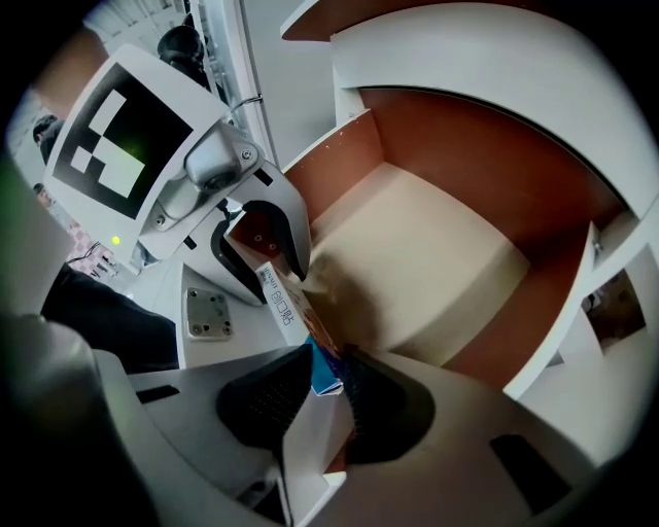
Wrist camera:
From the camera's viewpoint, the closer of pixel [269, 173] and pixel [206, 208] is pixel [206, 208].
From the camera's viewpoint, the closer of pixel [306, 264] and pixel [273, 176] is pixel [273, 176].
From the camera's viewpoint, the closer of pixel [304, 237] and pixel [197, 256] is pixel [197, 256].
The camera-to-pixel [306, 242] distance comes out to 14 cm.
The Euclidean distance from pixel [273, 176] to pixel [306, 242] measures 6 cm.
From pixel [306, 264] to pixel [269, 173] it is 9 cm.
